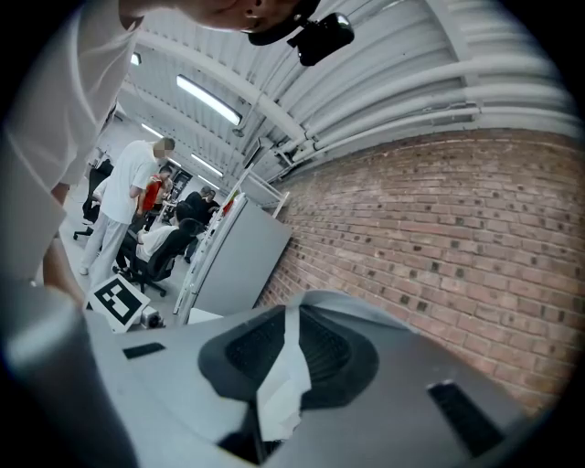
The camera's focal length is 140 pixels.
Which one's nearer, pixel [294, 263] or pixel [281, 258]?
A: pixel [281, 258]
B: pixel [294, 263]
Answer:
B
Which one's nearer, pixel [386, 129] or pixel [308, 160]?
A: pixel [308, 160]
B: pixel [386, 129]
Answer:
B
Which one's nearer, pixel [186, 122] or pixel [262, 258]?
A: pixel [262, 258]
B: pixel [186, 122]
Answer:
A
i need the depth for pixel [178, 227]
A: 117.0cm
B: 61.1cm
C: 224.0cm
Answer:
A
